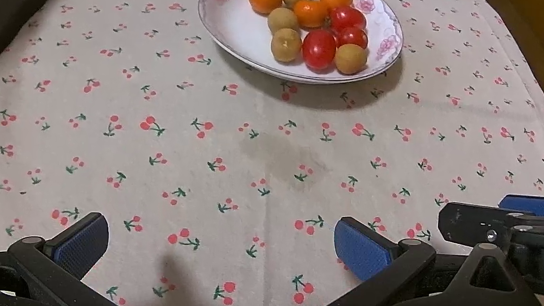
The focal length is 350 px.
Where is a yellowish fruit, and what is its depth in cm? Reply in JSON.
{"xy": [280, 19], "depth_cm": 28.9}
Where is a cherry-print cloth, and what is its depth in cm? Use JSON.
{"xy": [220, 172], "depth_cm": 23.6}
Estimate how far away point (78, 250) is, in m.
0.115
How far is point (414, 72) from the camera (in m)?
0.295
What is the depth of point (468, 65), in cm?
30.3
